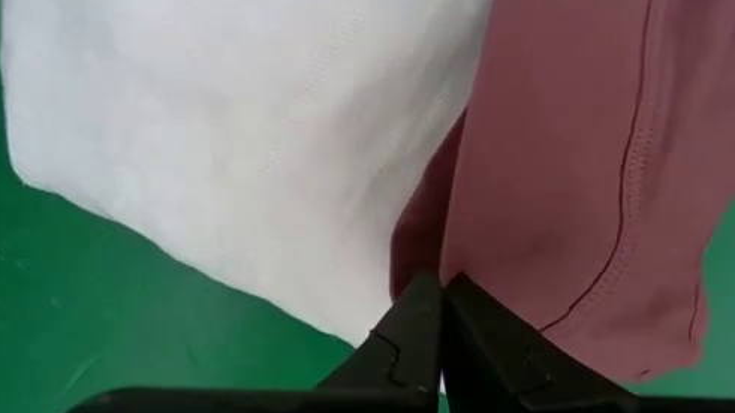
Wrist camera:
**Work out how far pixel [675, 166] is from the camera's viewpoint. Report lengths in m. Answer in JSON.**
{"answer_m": 0.15}

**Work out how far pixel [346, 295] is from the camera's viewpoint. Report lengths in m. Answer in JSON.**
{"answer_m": 0.16}

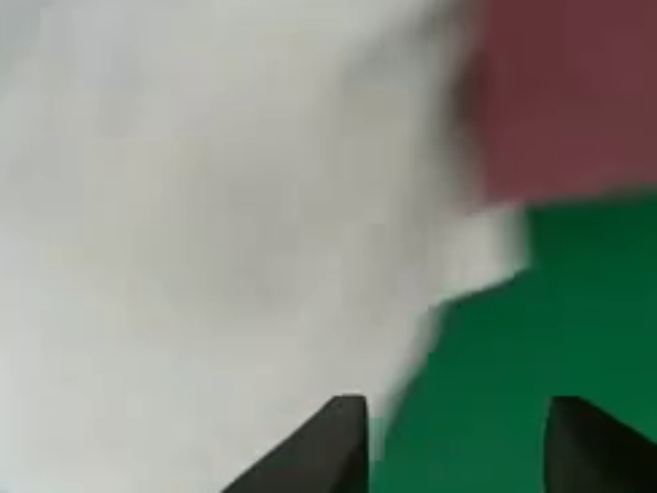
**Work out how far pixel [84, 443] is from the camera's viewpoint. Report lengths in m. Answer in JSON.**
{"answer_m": 0.15}

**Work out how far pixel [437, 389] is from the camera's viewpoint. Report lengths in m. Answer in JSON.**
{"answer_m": 0.16}

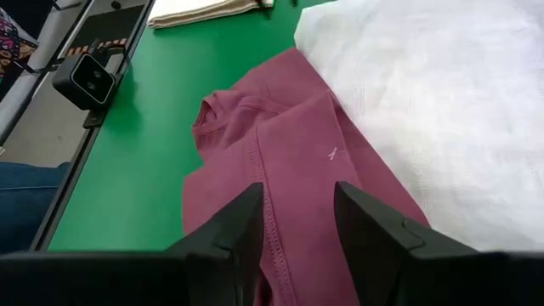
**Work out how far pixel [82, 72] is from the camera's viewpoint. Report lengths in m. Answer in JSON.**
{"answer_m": 0.29}

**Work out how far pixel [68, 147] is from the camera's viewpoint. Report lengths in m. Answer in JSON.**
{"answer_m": 1.59}

